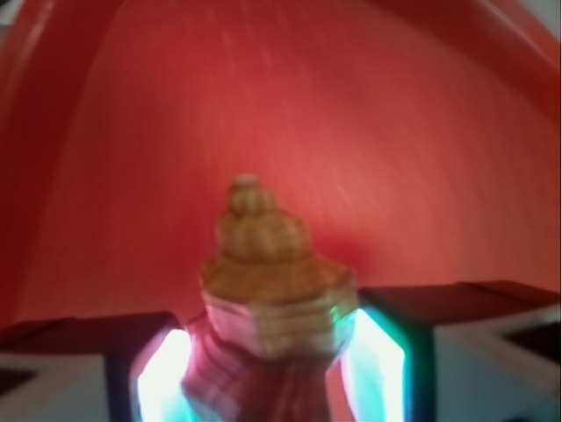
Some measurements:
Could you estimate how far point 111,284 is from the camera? 4 inches.
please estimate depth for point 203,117 4 inches.
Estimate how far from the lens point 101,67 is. 4 inches.
